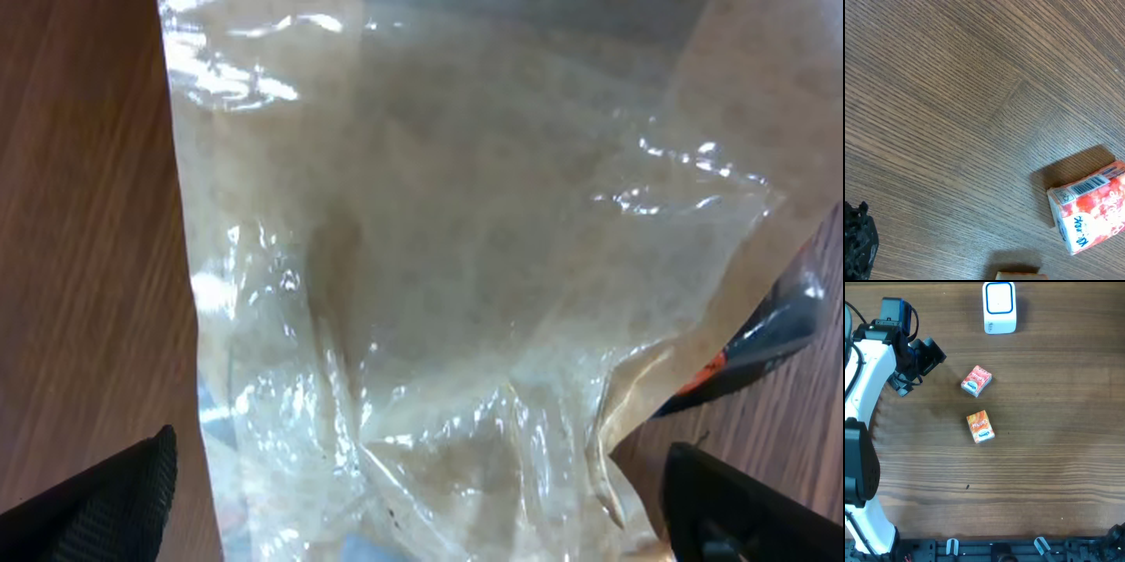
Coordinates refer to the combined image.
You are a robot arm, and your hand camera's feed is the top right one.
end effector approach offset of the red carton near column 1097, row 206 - 8 centimeters
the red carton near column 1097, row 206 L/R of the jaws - Right
